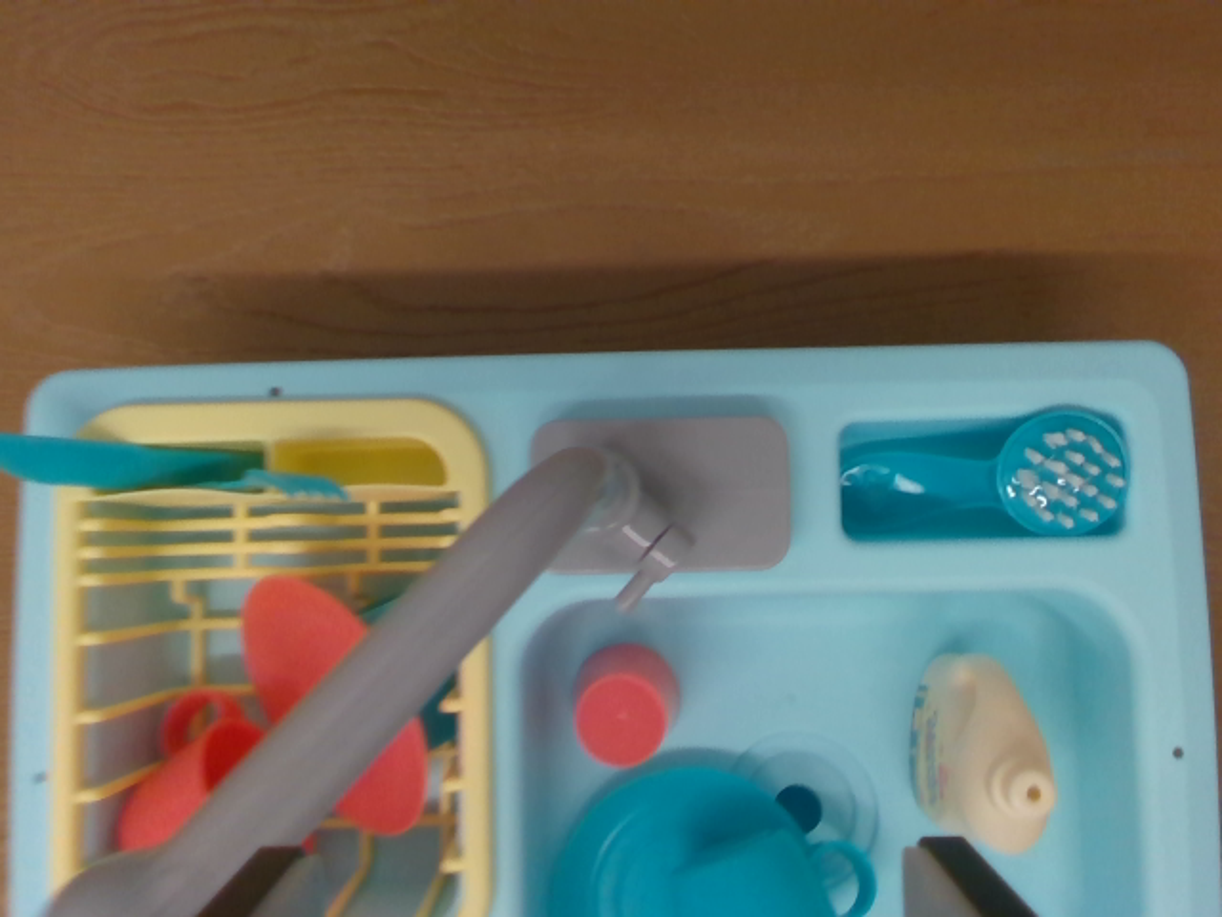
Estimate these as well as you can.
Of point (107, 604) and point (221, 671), point (107, 604) is higher.
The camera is 47.9 centimeters above the table.
